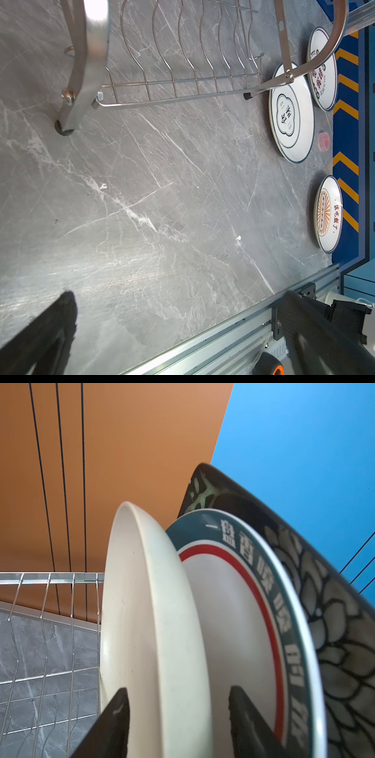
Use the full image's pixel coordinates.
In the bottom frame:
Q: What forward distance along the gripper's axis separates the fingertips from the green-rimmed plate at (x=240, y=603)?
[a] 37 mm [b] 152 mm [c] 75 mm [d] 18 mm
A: [a]
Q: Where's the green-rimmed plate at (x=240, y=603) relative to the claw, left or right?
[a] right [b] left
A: [a]
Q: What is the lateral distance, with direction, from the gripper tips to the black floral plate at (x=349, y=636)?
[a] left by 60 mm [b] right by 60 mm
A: [b]
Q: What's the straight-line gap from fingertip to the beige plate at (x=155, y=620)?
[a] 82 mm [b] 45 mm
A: [b]
